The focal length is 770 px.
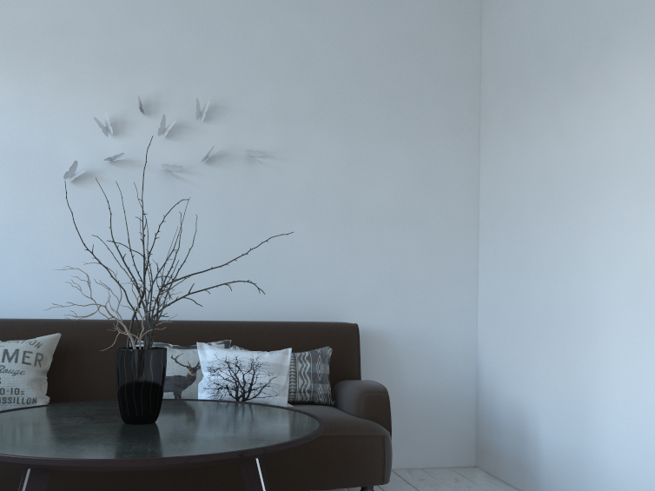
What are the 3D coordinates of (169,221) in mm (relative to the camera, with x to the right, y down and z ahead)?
(-834, -127, 4130)

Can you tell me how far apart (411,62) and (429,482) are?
235cm

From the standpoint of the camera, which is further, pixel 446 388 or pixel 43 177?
pixel 446 388

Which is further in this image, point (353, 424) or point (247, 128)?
point (247, 128)

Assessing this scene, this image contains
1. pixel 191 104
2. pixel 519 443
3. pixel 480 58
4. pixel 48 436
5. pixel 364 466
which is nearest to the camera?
pixel 48 436

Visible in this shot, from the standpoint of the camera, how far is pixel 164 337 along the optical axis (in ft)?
12.6

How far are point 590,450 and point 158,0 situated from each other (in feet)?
10.2

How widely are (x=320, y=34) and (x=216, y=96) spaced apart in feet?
2.27

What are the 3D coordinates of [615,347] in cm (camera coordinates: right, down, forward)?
(117, 41, 308)

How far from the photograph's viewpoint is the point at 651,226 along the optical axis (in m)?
2.88

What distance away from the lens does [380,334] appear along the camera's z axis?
4332 millimetres

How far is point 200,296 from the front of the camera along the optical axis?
4135mm

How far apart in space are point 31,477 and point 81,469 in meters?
0.27

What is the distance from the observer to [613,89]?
3180mm

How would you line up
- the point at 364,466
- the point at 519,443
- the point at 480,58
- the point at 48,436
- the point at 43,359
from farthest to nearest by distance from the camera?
the point at 480,58
the point at 519,443
the point at 43,359
the point at 364,466
the point at 48,436

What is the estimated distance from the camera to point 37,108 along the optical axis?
13.2 feet

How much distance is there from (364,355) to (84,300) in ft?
5.00

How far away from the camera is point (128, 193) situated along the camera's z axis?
4.09 m

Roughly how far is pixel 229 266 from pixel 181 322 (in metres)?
0.44

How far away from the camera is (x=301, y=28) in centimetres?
435

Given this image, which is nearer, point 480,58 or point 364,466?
point 364,466

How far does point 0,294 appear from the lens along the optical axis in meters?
3.93

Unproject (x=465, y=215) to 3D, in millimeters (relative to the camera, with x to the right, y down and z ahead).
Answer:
(806, -172, 4484)
